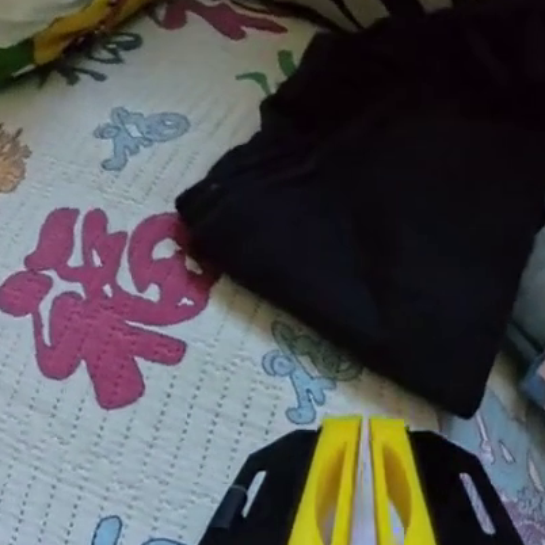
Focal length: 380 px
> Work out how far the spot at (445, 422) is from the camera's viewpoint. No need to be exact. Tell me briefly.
About 7 inches.
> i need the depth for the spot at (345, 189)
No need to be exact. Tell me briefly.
Close to 8 inches.
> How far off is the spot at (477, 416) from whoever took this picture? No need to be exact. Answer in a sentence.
The depth is 7 inches.
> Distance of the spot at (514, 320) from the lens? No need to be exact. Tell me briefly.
Roughly 8 inches from the viewpoint.
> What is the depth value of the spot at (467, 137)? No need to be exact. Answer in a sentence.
I'd say 8 inches.
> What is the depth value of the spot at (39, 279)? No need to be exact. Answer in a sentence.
Its depth is about 8 inches.
